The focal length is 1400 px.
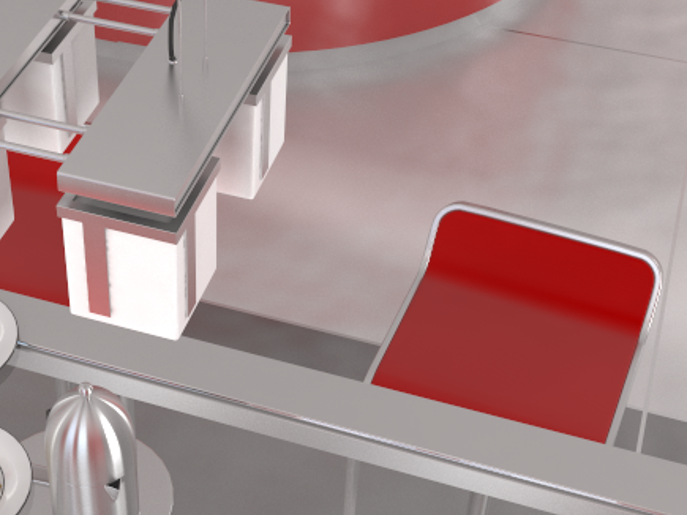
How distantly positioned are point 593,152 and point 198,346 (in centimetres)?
231

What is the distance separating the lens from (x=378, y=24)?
13.8ft

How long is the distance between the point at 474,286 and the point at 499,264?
6cm

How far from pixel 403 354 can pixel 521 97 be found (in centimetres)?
204

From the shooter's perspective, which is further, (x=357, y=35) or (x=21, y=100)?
(x=357, y=35)

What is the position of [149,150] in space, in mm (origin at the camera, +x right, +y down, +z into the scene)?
(-156, -86, 1117)

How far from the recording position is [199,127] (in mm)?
1144

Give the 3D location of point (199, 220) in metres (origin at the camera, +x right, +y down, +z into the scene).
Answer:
(-0.12, -0.03, 1.16)

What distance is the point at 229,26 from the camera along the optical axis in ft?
4.14

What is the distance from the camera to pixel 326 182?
3.89 meters

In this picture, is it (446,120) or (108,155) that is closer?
(108,155)

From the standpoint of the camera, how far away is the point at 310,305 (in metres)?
3.51

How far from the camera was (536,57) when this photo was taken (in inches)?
173

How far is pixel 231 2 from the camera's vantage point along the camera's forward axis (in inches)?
50.8

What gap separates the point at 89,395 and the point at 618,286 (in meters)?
1.18

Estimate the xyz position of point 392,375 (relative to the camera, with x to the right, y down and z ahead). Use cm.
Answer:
(8, 19, 232)

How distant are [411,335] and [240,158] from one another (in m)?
1.14

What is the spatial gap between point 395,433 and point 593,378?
575 mm

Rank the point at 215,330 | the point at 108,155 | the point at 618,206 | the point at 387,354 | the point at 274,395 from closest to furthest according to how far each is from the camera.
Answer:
the point at 108,155 < the point at 274,395 < the point at 387,354 < the point at 215,330 < the point at 618,206

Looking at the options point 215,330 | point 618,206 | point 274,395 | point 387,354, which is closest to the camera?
point 274,395

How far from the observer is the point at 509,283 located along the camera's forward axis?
97.6 inches

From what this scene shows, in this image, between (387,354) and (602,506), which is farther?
(387,354)

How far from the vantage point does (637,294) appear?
2.43 metres
